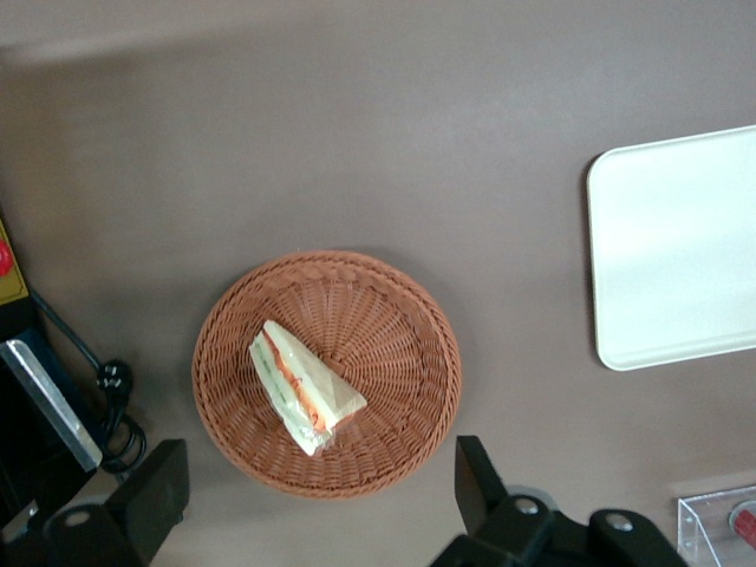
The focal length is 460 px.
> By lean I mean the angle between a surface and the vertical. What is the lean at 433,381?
around 31 deg
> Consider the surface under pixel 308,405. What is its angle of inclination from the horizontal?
around 42 deg
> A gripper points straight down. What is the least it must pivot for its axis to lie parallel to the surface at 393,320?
around 84 deg
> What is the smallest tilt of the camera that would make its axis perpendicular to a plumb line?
around 78 deg
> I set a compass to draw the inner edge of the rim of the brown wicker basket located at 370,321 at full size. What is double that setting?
around 27.4 cm
